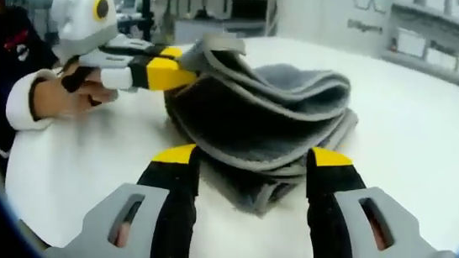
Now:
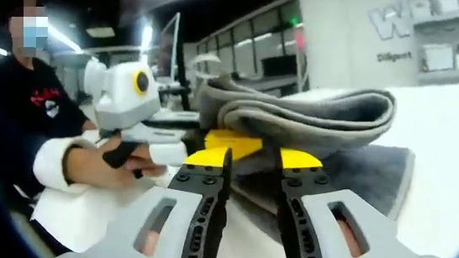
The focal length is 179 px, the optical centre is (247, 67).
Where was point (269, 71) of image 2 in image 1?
[238, 13]
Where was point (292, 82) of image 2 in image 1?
[259, 27]
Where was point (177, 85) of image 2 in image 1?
[139, 16]
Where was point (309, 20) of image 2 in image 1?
out of view
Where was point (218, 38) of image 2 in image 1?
out of view
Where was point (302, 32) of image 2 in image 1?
out of view
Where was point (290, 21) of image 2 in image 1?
out of view
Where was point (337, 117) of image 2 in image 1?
moved
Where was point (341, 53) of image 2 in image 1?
[313, 9]
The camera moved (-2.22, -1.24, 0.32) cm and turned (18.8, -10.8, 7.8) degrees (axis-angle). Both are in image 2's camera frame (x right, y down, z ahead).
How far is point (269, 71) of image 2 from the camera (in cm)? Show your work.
Match in image 1: (238, 13)
Lens distortion: small
Corrected for the turn = (238, 13) rotated by (-18.8, 10.8, -7.8) degrees = (269, 73)
Disparity in y = 73 − 71 = 2 px, too small to triangulate
Depth ≈ 392.3 cm
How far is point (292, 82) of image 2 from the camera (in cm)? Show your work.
Match in image 1: (259, 27)
Lens distortion: small
Corrected for the turn = (259, 27) rotated by (-18.8, 10.8, -7.8) degrees = (292, 83)
Disparity in y = 83 − 82 = 1 px, too small to triangulate
Depth ≈ 277.4 cm
